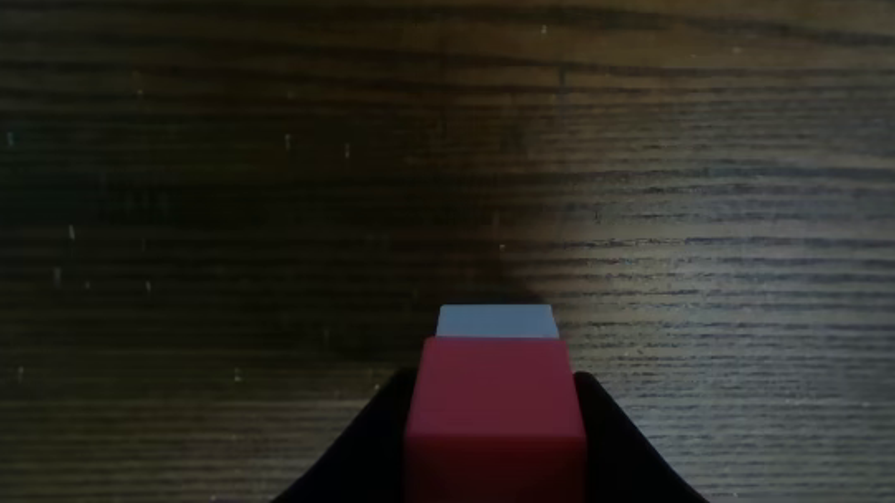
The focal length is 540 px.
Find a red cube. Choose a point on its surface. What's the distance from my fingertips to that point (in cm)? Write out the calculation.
Where the fingertips would meet: at (489, 405), depth ~ 9.6 cm
Red cube: at (493, 435), depth ~ 7.4 cm
Ahead = object depth - fingertip depth = 7.4 - 9.6 = -2.2 cm
Right of the fingertips ~ 0.1 cm
Down from the fingertips ~ -0.4 cm
Distance = sqrt(ahead**2 + right**2 + down**2) = sqrt((-2.2)**2 + 0.1**2 + (-0.4)**2) = 2.2 cm
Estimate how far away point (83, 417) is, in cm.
12.9
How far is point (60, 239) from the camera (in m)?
0.120
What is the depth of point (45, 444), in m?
0.131
